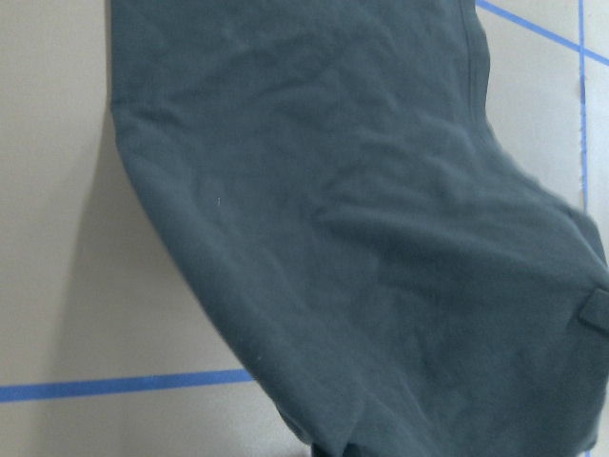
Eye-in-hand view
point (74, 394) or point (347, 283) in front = point (74, 394)
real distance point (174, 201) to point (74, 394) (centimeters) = 14
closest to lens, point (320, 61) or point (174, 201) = point (174, 201)
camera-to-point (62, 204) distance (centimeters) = 28
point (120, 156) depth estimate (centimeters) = 30
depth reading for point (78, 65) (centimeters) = 30
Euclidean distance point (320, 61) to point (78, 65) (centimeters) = 18
